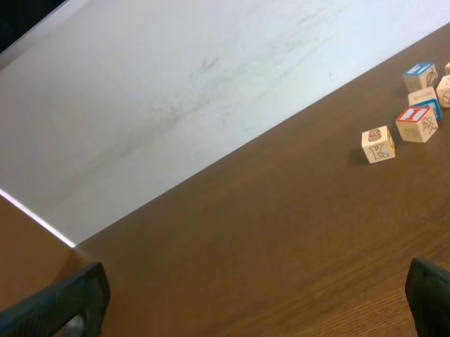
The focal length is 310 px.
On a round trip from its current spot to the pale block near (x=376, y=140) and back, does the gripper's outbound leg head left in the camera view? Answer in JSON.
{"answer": "no"}

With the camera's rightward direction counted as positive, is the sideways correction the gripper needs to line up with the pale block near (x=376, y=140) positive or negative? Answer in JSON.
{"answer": "positive"}

